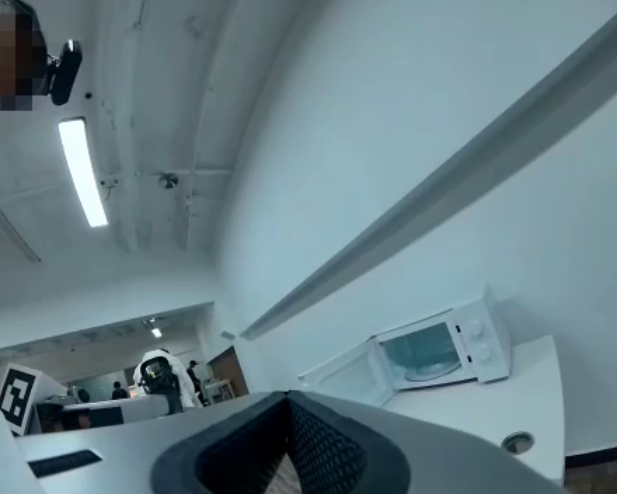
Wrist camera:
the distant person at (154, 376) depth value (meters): 1.31
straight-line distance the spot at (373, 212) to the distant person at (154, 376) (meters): 2.04
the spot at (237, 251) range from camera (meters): 2.50
